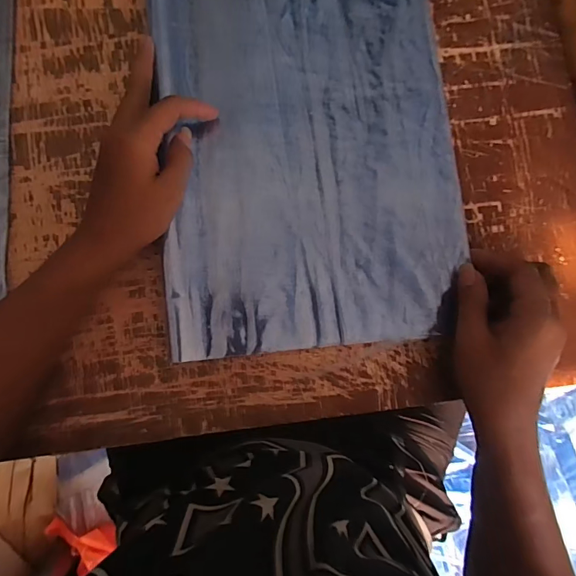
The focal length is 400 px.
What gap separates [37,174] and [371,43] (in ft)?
1.11

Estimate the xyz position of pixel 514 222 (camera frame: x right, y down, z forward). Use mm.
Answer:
(210, -61, 411)

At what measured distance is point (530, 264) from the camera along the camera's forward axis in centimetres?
35.5

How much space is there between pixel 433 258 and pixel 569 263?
0.13 meters

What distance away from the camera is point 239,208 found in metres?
0.36

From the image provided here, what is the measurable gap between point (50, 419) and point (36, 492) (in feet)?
3.28

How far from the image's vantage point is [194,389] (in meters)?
0.36

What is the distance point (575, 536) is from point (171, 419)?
146.3 cm

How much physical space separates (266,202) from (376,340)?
15.8cm

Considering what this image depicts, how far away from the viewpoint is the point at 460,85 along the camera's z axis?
41.7 centimetres

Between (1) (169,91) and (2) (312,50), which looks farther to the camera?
(2) (312,50)

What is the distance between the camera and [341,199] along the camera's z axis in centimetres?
37.5

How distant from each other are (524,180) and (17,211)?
479 mm

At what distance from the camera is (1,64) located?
1.134 feet

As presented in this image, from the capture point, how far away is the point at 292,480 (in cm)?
33.6

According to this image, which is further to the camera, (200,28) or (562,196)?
(562,196)

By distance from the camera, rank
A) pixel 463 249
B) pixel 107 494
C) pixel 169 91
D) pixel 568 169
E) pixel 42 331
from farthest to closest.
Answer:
pixel 107 494 → pixel 568 169 → pixel 463 249 → pixel 169 91 → pixel 42 331

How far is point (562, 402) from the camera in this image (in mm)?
1380

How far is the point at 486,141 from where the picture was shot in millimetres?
415

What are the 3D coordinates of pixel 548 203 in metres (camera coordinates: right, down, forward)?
(0.244, -0.080, 0.418)

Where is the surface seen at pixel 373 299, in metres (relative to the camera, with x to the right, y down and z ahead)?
(0.074, 0.010, 0.375)

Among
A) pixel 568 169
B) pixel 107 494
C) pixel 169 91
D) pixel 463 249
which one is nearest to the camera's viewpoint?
pixel 169 91
